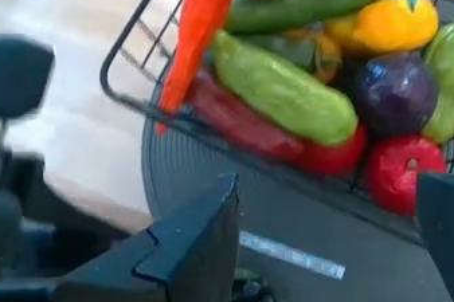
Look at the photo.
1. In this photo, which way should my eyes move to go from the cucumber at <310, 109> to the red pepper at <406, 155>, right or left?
right
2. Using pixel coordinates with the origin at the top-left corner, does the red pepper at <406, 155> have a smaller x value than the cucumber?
no
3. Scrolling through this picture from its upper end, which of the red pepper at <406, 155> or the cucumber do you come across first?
the cucumber
